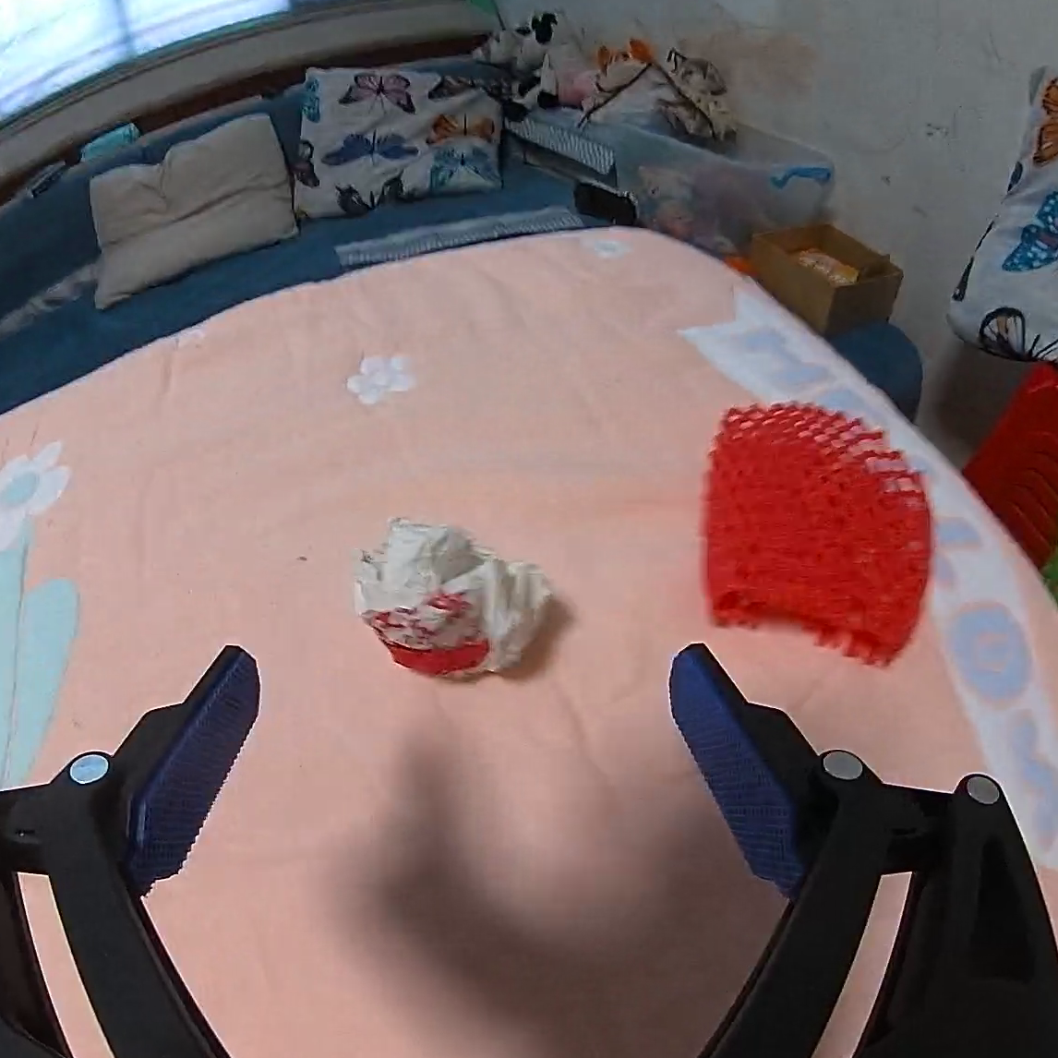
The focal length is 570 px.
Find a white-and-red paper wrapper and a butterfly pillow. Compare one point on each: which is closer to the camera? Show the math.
White-and-red paper wrapper: at (449, 609), depth ≈ 16.8 cm
Butterfly pillow: at (402, 134), depth ≈ 134.0 cm
Comparison: 16.8 < 134.0
Closer: white-and-red paper wrapper
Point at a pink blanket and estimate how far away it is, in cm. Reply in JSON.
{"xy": [495, 871], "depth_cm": 14.9}
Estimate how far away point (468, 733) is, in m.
0.18
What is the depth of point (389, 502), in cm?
25.5
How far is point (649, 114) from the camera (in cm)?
104.3
